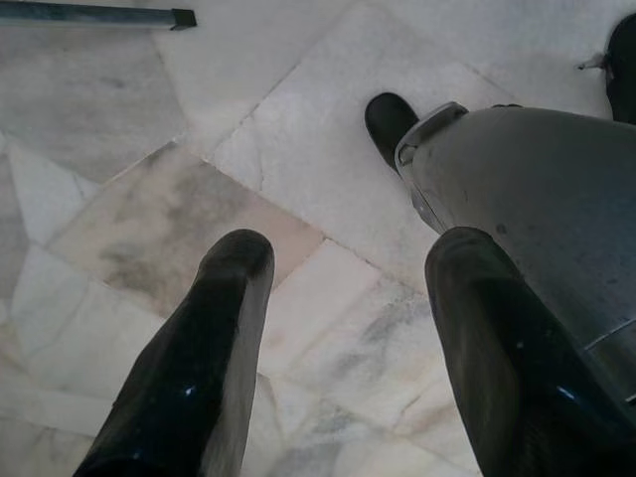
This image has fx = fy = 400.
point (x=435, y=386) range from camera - 70.1 centimeters
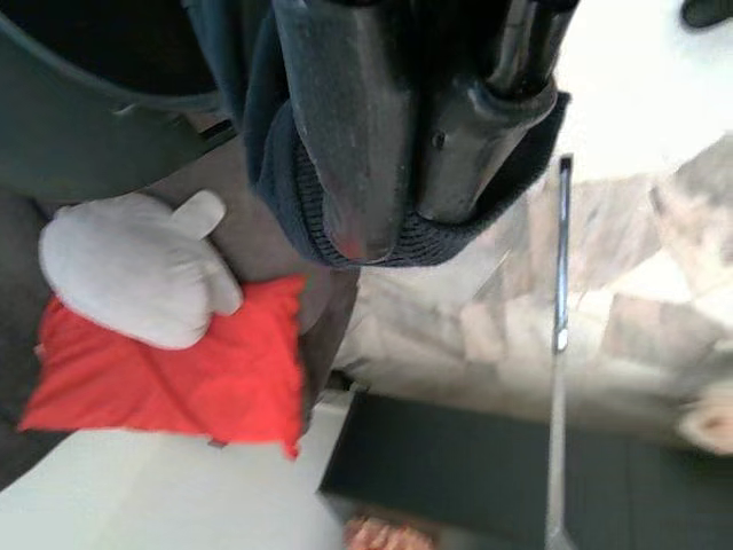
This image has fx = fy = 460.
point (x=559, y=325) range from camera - 83.0 centimeters
